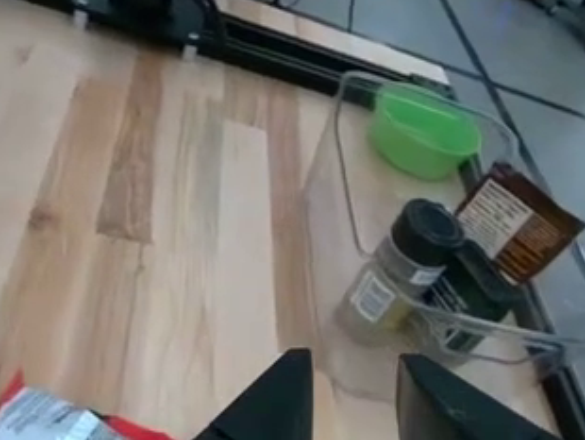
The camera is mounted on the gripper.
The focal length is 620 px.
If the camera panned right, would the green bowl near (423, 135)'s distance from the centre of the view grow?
no
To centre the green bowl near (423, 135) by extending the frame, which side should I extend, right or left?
right
